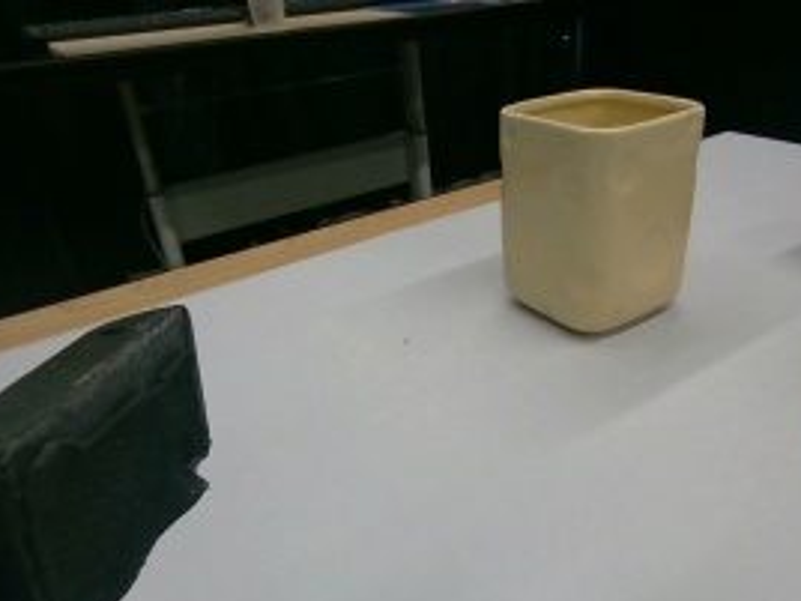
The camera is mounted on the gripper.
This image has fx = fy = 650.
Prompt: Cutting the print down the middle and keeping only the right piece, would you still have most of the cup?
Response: yes

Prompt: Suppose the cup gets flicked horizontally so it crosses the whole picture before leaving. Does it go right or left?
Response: left

